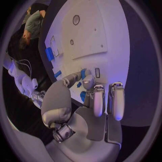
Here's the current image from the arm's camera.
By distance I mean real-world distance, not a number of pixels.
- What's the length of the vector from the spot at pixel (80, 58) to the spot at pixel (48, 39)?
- About 23.3 cm
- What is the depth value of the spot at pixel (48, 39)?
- About 17.6 cm
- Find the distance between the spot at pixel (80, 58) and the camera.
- About 13.5 cm
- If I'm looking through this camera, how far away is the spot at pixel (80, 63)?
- About 14.2 cm
